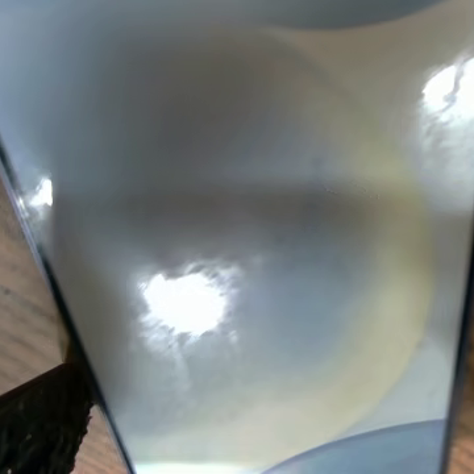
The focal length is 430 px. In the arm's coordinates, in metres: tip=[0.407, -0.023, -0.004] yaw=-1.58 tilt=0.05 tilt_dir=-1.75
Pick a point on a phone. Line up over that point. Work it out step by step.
Phone: at (244, 144)
Spot straight below the gripper: (291, 378)
Gap right in the picture ≈ -0.008 m
Gap up in the picture ≈ 0.054 m
Picture right, in the arm's axes = (cos(yaw), sin(yaw)) = (cos(-1.58), sin(-1.58)) = (-0.009, -1.000)
Picture up, in the arm's axes = (-sin(yaw), cos(yaw)) = (1.000, -0.009)
Move = gap right × picture right + gap up × picture up = -0.008 × (-0.009, -1.000) + 0.054 × (1.000, -0.009) = (0.054, 0.008) m
Target = tip + move = (0.407, -0.023) + (0.054, 0.008) = (0.461, -0.015) m
Length of the move = √(0.054² + 0.008²) = 0.055 m
Lined up before moving (within 0.02 m)? 0.055 ≥ 0.02, so no
